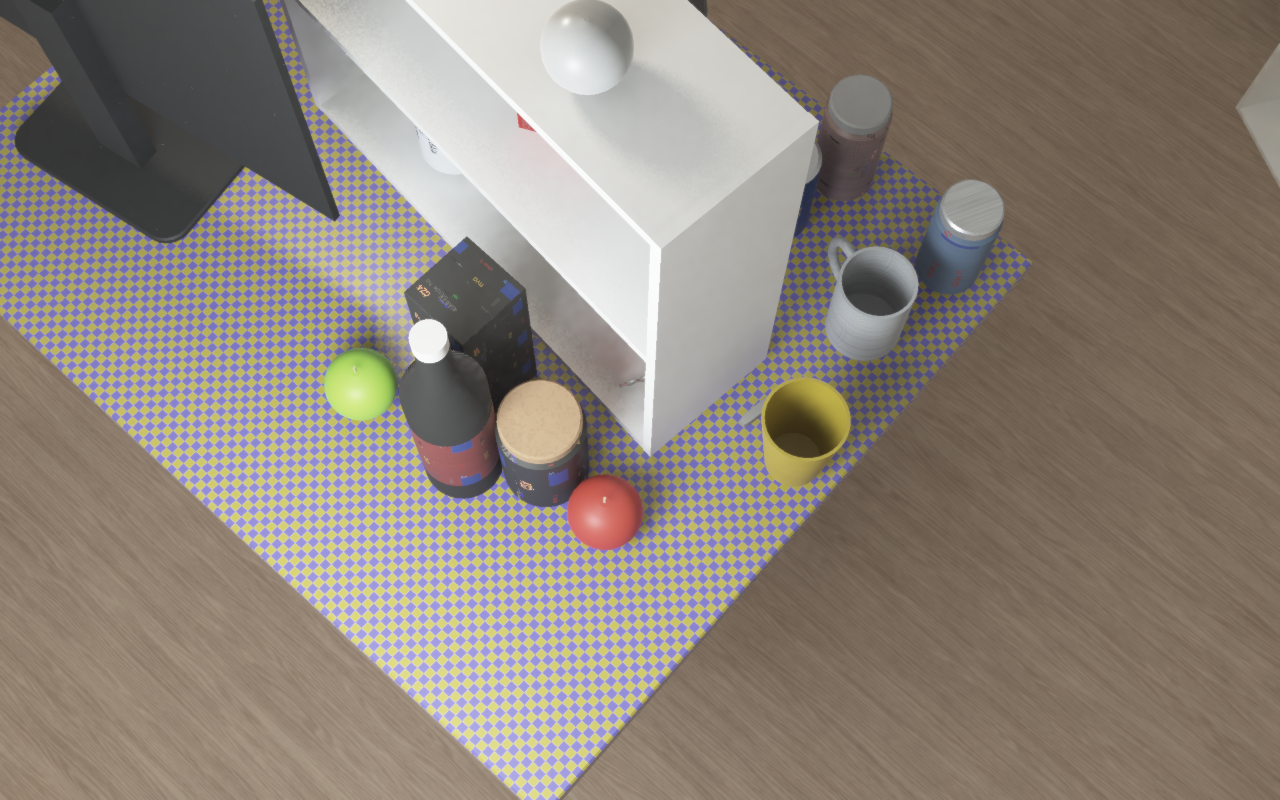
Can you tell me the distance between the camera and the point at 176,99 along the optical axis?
1434 millimetres

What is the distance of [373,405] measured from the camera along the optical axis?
147.1 centimetres

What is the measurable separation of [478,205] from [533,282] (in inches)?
4.08

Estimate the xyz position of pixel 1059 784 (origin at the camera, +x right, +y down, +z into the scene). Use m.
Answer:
(0.572, 0.524, 2.132)

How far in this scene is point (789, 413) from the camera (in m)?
1.47

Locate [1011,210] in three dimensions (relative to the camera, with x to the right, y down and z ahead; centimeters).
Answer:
(58.2, -29.7, 244.7)

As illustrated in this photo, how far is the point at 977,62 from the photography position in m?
2.54

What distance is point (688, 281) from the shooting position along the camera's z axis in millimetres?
1186

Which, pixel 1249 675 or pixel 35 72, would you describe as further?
pixel 35 72

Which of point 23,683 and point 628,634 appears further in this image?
point 23,683

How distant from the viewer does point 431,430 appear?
1.31m

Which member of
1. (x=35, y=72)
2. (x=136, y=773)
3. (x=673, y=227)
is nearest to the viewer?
(x=673, y=227)

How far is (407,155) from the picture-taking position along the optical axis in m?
1.61

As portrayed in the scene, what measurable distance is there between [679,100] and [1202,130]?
163.8 centimetres

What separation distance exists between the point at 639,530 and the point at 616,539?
0.06m

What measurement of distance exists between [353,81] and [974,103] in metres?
1.22

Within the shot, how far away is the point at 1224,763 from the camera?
7.035ft
